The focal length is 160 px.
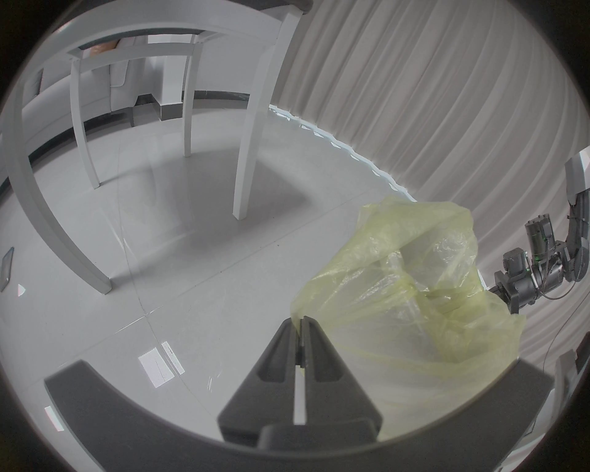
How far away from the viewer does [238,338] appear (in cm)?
22.9

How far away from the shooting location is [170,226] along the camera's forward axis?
30.5cm

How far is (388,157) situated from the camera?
1073 mm

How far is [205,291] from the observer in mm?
256

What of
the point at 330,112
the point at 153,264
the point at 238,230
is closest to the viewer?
the point at 153,264

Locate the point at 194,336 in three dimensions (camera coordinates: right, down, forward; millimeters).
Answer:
(-164, 162, 205)

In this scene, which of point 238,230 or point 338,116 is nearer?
point 238,230

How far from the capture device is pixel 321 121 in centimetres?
127.7

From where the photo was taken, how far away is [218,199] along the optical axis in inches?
15.91

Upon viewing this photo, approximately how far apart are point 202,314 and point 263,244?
7.77 inches

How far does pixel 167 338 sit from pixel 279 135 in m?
1.085

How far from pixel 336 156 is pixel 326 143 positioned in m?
0.285

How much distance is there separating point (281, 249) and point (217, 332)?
22.3 centimetres

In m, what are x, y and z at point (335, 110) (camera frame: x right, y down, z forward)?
(0.347, -1.127, 1.165)

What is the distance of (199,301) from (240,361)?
123 millimetres

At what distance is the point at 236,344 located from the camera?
223mm

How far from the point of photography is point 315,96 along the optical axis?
1.180 meters

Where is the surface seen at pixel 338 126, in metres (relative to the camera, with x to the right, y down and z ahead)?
(0.378, -0.980, 1.212)

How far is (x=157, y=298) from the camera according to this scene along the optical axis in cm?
21.3

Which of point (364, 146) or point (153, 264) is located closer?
point (153, 264)

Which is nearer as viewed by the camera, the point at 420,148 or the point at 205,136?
the point at 205,136

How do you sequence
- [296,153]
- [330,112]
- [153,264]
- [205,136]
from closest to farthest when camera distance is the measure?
[153,264], [205,136], [296,153], [330,112]

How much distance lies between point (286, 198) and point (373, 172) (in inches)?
37.33
